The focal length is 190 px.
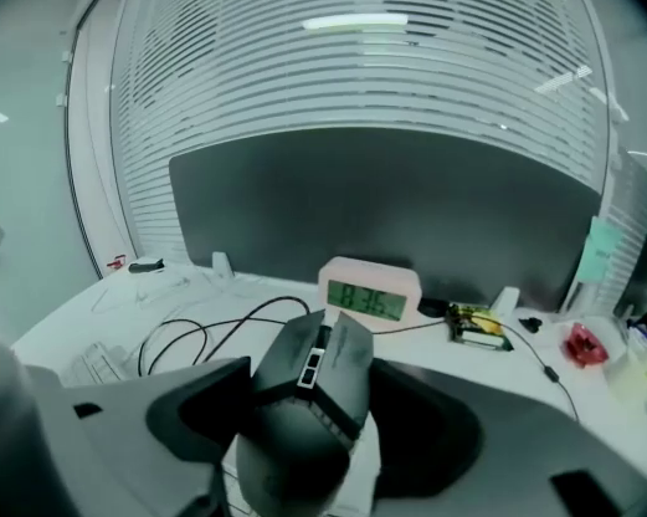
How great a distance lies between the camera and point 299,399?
8.5 cm

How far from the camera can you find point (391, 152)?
0.213 m

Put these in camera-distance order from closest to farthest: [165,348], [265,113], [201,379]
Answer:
1. [201,379]
2. [165,348]
3. [265,113]

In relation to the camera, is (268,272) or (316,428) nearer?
(316,428)

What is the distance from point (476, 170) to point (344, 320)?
0.248 metres

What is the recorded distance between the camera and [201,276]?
14.21 inches

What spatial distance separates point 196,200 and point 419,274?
0.407 m

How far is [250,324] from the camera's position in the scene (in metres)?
0.247

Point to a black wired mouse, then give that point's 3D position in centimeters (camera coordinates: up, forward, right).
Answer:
(306, 425), at (-8.2, 7.2, -0.7)

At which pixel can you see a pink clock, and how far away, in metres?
(370,297), 0.240 metres

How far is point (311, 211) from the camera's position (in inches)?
10.61

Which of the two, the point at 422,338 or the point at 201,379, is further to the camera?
the point at 422,338

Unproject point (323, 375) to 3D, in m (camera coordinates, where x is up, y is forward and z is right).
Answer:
(-0.062, 0.089, 0.001)

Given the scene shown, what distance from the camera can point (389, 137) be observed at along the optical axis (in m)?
0.206

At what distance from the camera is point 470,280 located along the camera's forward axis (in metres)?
0.252

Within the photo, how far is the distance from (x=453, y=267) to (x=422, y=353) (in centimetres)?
13.4

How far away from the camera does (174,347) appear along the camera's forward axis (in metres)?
0.193

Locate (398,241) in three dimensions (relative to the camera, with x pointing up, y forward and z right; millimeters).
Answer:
(24, 258, 106)
